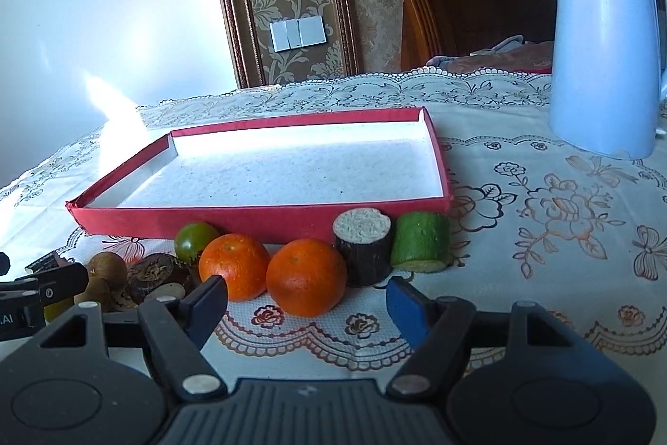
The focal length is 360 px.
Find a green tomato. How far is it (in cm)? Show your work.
Location: (195, 239)
Edge pixels: (176, 256), (208, 223)
Span in pixels = sqrt((208 - 176)^2 + (256 - 223)^2) = 46 px
True span ≈ 3.1 cm
Depth = focal length * true span / span in pixels = 360 * 3.1 / 46 = 24.3 cm
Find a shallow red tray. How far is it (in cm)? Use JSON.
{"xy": [221, 222], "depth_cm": 24.2}
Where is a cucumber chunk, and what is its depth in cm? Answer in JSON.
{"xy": [420, 241], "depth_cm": 18.2}
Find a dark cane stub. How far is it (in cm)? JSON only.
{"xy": [363, 243], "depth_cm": 18.4}
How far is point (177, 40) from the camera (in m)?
0.895
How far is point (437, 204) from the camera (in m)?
0.203
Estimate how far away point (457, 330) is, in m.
0.073
